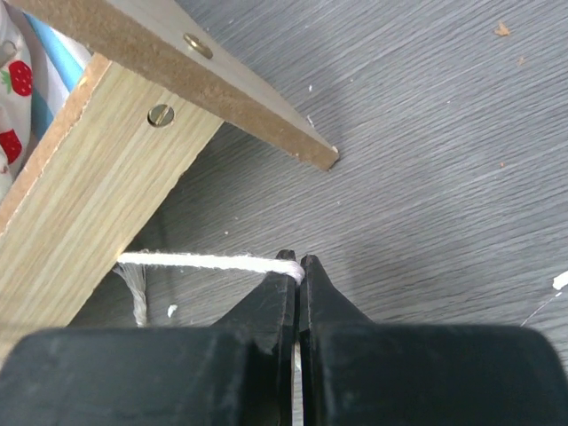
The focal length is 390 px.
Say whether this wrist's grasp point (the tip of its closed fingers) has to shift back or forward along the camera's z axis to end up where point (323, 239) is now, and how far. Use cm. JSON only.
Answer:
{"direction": "forward", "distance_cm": 6.1}

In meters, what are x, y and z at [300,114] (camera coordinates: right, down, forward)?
(0.010, -0.059, 0.230)

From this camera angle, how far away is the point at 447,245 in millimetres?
175

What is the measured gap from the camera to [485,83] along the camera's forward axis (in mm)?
176

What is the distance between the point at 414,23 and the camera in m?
0.200

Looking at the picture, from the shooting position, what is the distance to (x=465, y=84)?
18.1 cm

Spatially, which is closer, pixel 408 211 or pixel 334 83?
pixel 408 211

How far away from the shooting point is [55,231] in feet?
0.507

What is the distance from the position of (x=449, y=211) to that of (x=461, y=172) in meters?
0.019

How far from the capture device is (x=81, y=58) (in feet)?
0.555

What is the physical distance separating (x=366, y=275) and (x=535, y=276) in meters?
0.075

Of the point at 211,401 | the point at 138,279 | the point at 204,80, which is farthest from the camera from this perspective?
the point at 138,279

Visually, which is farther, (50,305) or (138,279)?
(138,279)

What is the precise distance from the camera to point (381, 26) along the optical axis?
210mm

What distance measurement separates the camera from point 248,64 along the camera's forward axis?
258mm

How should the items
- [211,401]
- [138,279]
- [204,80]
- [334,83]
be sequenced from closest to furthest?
[211,401], [204,80], [334,83], [138,279]

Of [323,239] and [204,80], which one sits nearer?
[204,80]

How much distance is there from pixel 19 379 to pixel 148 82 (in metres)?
0.118

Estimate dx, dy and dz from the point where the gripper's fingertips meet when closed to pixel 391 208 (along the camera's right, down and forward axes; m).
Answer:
(0.049, -0.022, 0.043)

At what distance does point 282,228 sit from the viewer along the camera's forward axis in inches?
8.87

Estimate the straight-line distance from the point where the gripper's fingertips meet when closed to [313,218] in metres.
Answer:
0.069

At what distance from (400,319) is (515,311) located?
5.0 centimetres

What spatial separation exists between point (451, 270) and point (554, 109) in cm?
8.3

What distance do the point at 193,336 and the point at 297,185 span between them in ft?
0.630

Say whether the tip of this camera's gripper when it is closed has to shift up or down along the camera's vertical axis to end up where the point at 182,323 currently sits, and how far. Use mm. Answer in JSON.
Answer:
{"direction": "down", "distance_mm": 53}

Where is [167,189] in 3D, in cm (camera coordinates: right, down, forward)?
(-5.1, -1.0, 17.0)

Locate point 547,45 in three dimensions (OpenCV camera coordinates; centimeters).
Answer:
(11.8, -7.5, 16.4)
